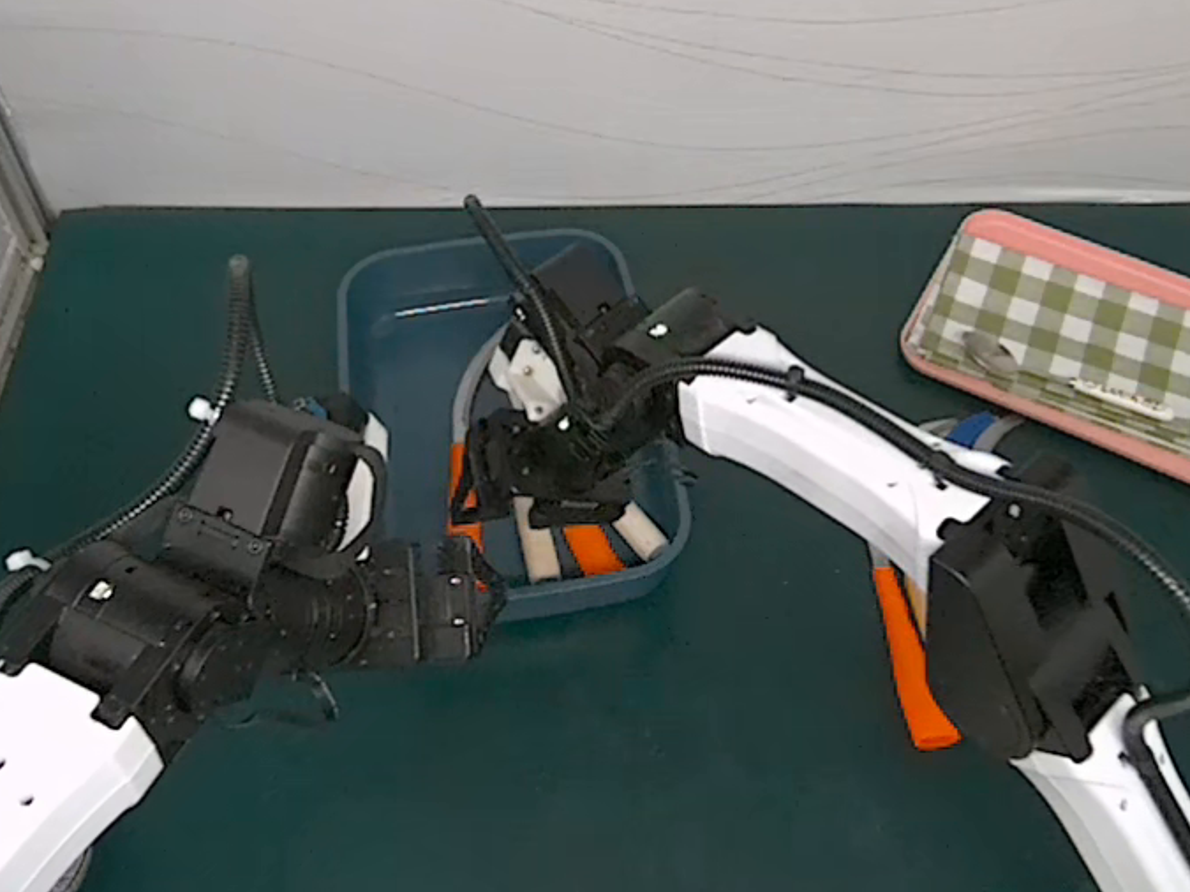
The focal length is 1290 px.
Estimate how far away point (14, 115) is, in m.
1.162
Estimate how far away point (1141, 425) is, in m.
1.085
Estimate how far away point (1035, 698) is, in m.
0.602
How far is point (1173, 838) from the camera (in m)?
0.637
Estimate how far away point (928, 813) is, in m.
0.890
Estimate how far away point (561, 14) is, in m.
1.111
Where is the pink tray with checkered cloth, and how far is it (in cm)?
(1115, 348), 113.2 cm
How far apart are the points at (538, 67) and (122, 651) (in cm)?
74.2
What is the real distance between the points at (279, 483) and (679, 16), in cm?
67.2
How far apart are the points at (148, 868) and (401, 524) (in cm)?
29.4
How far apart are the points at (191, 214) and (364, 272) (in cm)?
23.3
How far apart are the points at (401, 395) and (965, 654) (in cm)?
60.3
